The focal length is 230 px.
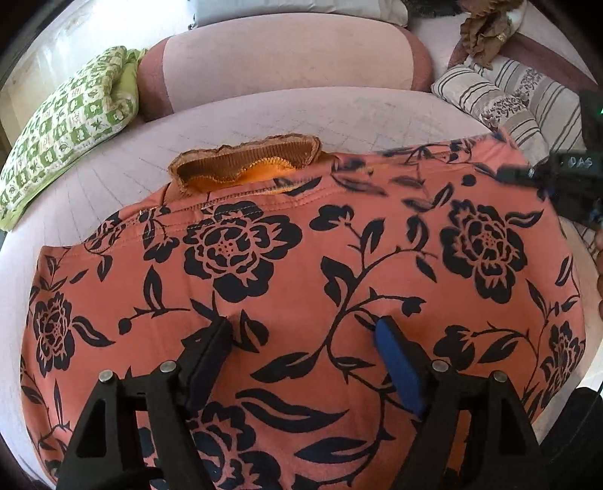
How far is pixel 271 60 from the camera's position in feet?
1.18

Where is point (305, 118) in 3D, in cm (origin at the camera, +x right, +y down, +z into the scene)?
(0.9, -19.0, 27.6)

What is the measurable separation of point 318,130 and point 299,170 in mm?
124

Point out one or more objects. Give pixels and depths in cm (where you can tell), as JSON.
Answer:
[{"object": "pink bolster", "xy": [279, 57]}, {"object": "pale quilted bed", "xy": [264, 112], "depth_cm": 29.4}, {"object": "green patterned pillow", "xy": [64, 123]}]

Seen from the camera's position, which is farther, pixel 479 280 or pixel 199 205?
pixel 199 205

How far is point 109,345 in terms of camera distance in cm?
9.1

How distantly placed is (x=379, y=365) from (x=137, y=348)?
0.392 feet

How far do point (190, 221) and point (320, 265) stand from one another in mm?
94

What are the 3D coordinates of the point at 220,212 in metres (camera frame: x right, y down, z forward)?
(-0.053, -0.031, 0.148)

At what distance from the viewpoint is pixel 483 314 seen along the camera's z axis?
95 millimetres

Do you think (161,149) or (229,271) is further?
(161,149)

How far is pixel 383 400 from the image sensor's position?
79mm

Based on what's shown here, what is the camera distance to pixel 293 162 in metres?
0.18

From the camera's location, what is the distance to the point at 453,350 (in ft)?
0.29

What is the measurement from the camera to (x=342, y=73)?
0.40 metres

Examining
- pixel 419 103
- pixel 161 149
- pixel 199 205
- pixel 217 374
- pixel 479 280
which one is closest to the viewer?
pixel 217 374

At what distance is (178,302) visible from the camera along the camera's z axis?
4.37 inches

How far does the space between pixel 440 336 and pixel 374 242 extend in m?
0.06
